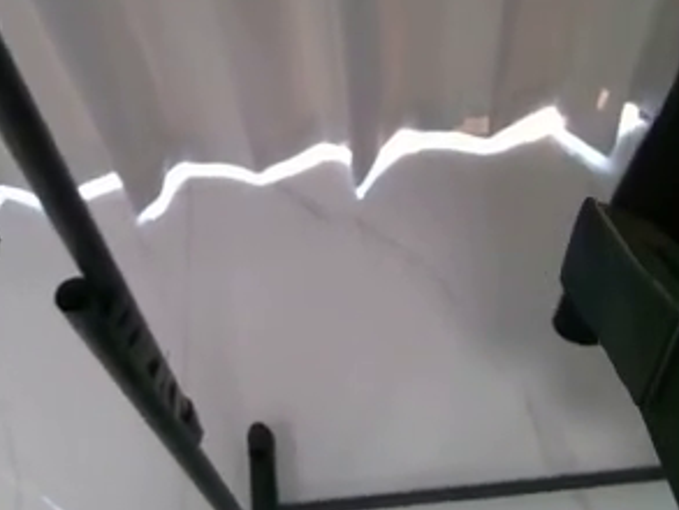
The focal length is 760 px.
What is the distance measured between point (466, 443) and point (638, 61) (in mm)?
636

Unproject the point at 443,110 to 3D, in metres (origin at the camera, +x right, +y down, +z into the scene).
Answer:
(0.175, -0.253, 1.357)

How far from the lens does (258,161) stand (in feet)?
4.517

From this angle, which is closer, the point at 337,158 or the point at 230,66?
the point at 230,66

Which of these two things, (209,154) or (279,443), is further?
(209,154)

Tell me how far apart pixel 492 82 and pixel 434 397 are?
0.539 metres

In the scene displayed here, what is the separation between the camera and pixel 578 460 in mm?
1104

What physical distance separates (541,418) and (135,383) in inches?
30.57

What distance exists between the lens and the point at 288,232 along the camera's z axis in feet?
4.341

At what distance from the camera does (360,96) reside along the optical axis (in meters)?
1.254

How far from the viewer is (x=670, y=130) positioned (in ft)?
1.748

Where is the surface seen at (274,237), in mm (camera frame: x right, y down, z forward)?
(-118, -30, 1319)

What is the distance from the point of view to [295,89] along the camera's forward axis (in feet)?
4.161

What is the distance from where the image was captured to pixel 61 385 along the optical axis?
1.178 metres

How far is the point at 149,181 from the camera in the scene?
1.352m

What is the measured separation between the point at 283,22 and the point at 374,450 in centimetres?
65.3

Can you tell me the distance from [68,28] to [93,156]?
11.68 inches

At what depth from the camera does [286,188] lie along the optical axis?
137.0cm

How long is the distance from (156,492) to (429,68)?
2.616ft

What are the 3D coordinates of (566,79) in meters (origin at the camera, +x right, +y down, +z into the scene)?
(0.370, -0.292, 1.322)

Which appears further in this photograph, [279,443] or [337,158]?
[337,158]
